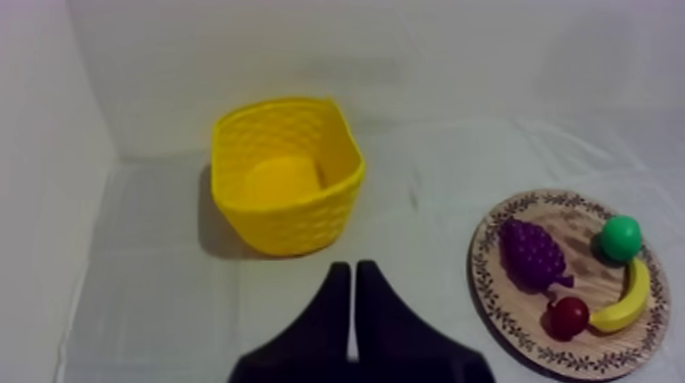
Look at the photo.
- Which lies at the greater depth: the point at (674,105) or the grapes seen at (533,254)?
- It's the point at (674,105).
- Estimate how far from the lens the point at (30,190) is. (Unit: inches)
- Around 16.3 in.
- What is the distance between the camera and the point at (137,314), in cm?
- Maybe 46.5 cm.
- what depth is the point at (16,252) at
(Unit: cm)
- Close to 37.2 cm.
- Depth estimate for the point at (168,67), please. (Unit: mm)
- 601 mm or so.
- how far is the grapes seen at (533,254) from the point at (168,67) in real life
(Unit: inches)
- I'd say 24.8 in.
